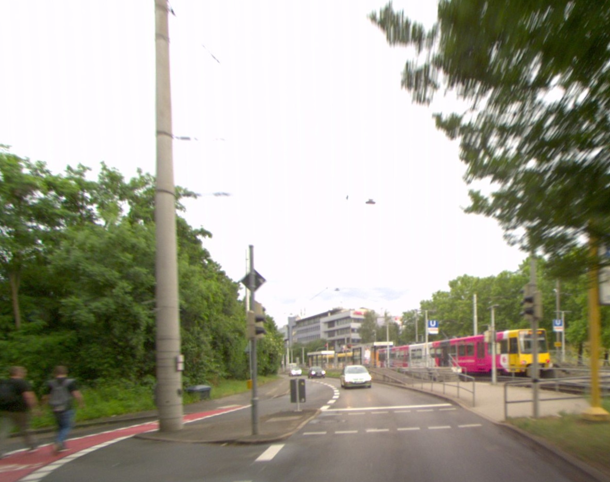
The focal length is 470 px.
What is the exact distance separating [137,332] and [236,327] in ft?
29.2

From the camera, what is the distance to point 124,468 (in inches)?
336

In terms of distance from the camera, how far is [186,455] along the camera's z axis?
9487 millimetres

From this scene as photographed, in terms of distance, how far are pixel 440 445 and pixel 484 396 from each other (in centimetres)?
969

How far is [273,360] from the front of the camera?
5133 centimetres

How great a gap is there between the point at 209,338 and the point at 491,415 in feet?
67.4

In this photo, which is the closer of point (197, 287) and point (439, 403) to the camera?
point (439, 403)

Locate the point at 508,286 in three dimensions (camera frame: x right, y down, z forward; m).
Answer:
(30.73, 6.10, 67.45)

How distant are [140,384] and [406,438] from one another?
1716cm

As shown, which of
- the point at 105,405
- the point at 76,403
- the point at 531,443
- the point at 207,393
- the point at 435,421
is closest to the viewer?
the point at 531,443

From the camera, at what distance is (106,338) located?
2269 centimetres

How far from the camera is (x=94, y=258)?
22.9 m

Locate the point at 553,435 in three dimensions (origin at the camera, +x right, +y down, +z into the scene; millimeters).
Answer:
(4493, 3417, 7398)

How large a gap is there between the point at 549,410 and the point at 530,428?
4.08 metres

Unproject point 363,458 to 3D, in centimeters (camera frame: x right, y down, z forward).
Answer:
(95, 366, 753)

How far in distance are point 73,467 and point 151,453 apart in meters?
1.43

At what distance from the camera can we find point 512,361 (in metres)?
30.5

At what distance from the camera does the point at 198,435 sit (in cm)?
1211

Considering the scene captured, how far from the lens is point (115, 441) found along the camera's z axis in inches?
507

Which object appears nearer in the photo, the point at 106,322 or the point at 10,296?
the point at 106,322

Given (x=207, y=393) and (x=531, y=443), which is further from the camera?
(x=207, y=393)

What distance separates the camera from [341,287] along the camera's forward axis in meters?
52.2

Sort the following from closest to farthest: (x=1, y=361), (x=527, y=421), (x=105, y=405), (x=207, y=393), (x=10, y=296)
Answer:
(x=527, y=421)
(x=105, y=405)
(x=207, y=393)
(x=1, y=361)
(x=10, y=296)
